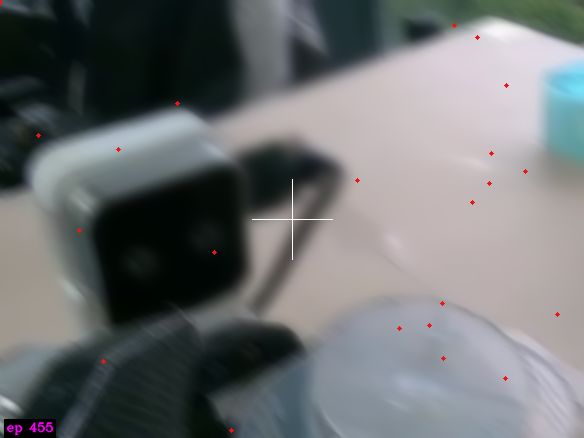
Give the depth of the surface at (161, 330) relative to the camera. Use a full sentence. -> Judging by eye, the surface at (161, 330) is 0.093 m from the camera.
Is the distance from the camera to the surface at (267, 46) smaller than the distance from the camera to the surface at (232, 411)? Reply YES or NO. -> NO
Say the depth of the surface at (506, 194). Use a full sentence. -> The distance between the lens and the surface at (506, 194) is 0.573 m.
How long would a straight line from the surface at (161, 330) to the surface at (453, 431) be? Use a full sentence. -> distance from the surface at (161, 330) to the surface at (453, 431) is roughly 0.072 m
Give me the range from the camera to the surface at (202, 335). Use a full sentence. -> The camera is separated from the surface at (202, 335) by 0.201 m.
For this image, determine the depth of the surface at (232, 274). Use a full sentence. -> The camera is separated from the surface at (232, 274) by 0.200 m.
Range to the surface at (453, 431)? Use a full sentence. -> The camera is separated from the surface at (453, 431) by 0.141 m.
